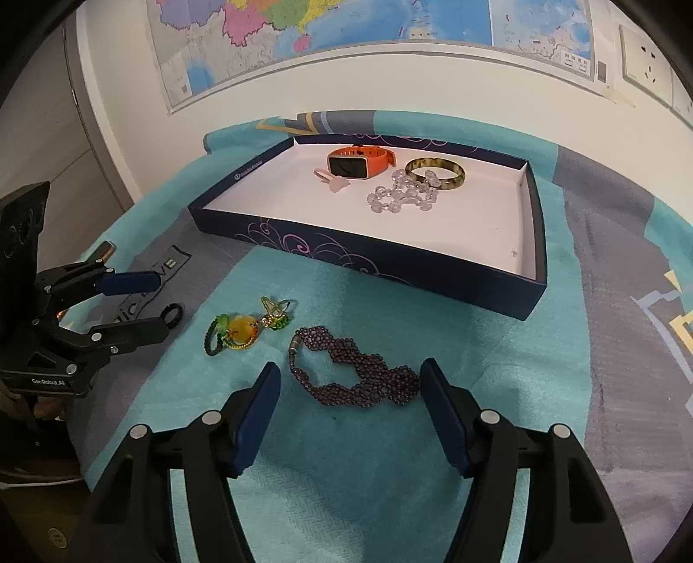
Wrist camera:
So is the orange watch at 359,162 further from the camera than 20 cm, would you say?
yes
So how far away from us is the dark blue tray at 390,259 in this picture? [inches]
5.8
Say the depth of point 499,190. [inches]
8.4
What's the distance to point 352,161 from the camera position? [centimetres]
23.7
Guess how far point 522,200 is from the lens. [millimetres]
199
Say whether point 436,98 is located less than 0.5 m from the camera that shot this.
yes
